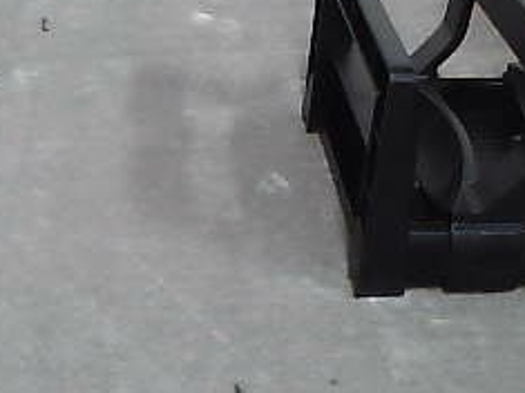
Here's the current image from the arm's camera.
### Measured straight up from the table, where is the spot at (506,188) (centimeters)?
About 2.7 cm

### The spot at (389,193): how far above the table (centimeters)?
About 3.7 cm

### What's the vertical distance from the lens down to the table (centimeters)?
About 20.4 cm

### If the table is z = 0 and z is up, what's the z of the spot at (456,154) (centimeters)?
About 2.5 cm

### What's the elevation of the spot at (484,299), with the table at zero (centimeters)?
About 0.0 cm

